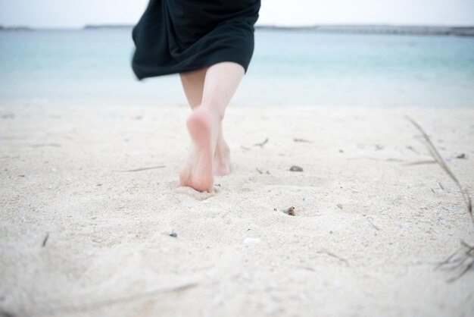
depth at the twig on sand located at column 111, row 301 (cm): 74.8
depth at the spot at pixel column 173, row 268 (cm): 82.6
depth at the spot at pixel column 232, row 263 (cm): 84.4
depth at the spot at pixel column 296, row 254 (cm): 87.7
